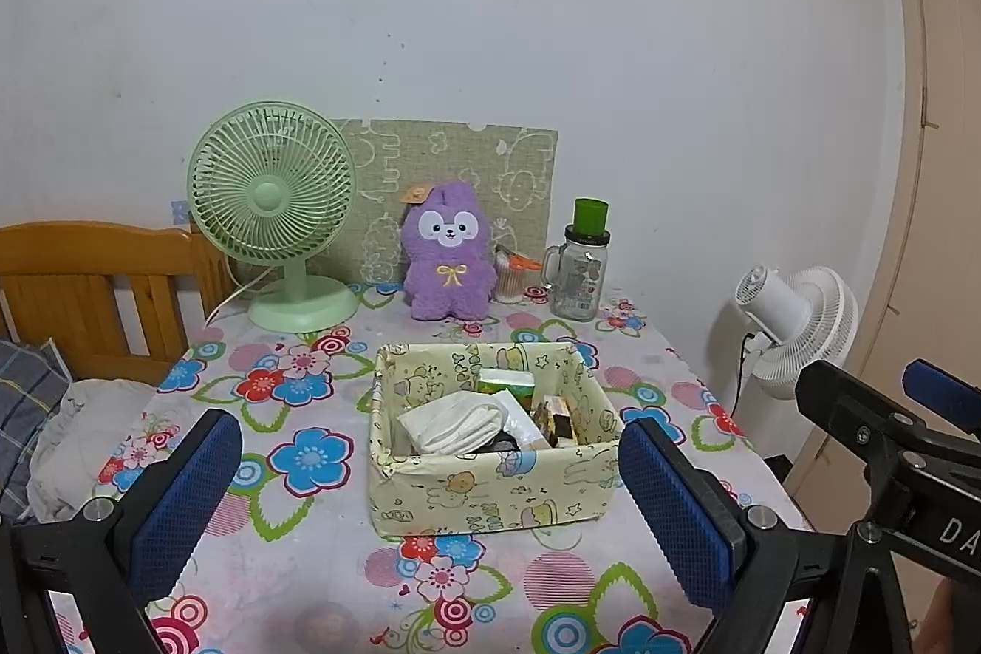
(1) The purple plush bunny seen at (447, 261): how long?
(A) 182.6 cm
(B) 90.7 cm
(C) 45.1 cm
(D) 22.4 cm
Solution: (D) 22.4 cm
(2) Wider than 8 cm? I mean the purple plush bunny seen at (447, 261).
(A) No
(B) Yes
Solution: (B) Yes
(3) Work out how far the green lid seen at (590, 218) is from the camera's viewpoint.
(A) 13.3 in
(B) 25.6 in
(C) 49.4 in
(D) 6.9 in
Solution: (B) 25.6 in
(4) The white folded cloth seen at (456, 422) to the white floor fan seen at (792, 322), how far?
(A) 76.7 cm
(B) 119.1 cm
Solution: (A) 76.7 cm
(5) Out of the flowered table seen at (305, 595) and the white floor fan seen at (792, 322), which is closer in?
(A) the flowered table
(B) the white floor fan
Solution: (A) the flowered table
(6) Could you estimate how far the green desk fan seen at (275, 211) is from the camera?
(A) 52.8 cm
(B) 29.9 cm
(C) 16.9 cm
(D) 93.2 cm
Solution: (A) 52.8 cm
